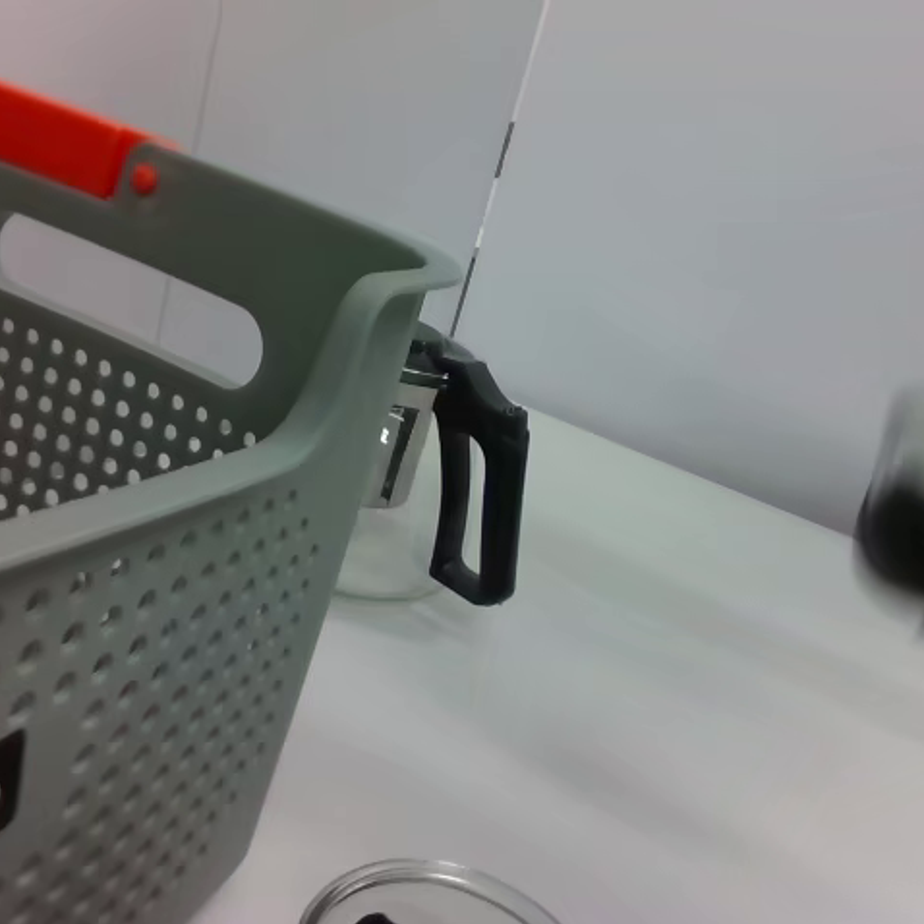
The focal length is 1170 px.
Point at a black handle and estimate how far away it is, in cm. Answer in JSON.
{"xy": [472, 406], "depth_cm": 51.5}
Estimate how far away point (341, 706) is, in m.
0.46
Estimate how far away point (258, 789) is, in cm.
33.3
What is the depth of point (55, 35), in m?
0.49
